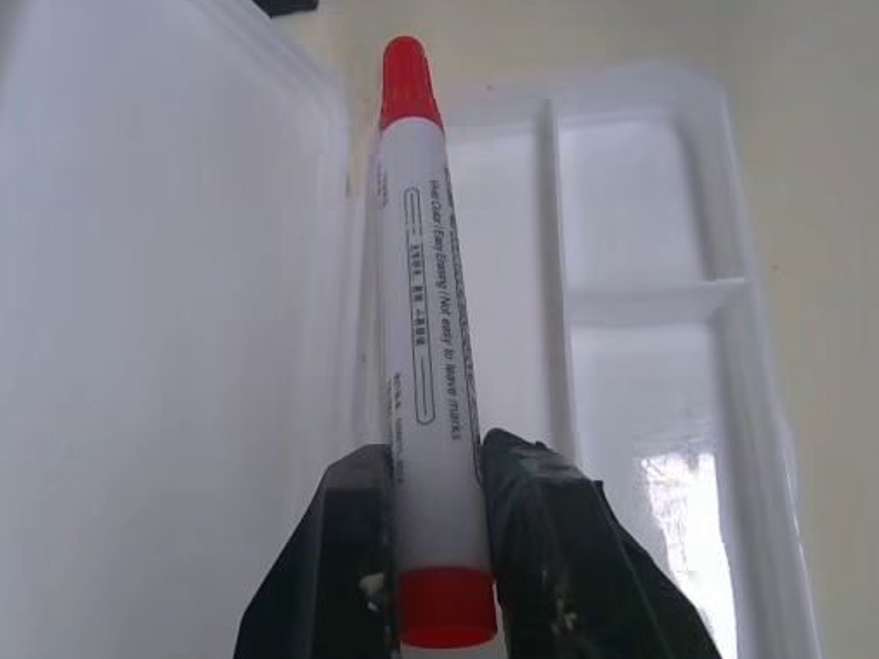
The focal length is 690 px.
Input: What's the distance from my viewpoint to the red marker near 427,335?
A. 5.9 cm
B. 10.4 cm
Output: B
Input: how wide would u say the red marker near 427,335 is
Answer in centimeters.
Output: 1.3 cm
